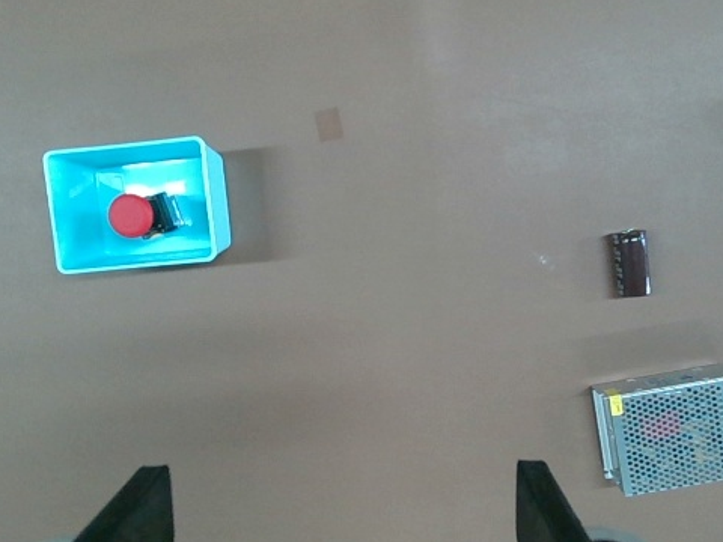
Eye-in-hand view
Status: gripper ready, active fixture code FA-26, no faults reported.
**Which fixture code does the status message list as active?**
FA-26

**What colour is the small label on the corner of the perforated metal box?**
Yellow

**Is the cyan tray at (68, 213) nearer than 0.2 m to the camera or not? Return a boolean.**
false

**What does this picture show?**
A view from above past two dark gripper fingers of a brownish-grey surface holding a bright blue bin with a red-topped button in it, a dark cylindrical component and a perforated metal box.

